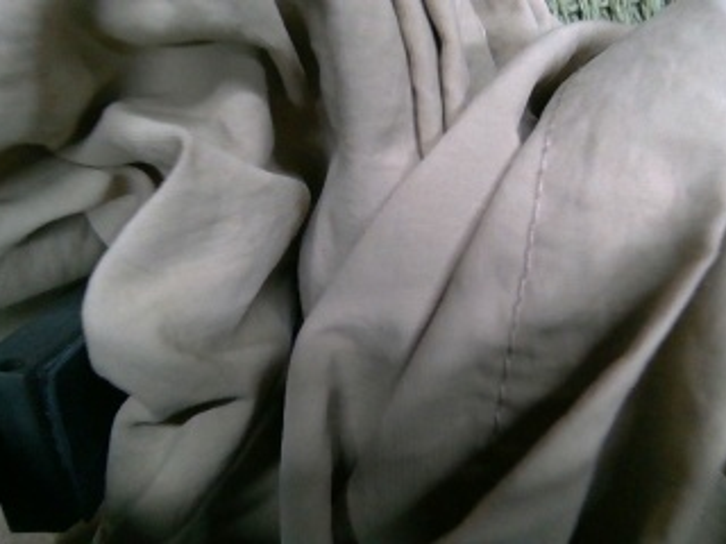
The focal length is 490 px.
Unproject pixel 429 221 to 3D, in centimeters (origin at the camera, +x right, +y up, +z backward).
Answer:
(0.9, 0.7, -6.3)

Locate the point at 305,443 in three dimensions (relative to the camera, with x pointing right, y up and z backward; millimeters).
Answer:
(-8, -23, -66)

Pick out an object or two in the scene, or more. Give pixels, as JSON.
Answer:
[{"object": "beige cloth", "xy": [420, 284]}]

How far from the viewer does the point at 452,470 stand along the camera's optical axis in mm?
63

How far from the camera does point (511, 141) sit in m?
0.063

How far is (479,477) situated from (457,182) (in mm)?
39

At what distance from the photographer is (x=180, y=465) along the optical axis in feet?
0.233

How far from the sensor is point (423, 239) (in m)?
0.063

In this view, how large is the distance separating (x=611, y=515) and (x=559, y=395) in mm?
18

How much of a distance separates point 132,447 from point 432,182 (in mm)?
56

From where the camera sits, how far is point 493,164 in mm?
63

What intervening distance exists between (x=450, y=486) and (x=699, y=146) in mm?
52

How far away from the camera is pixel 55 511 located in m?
0.068

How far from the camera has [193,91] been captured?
0.251 ft

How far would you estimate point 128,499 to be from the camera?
71 millimetres
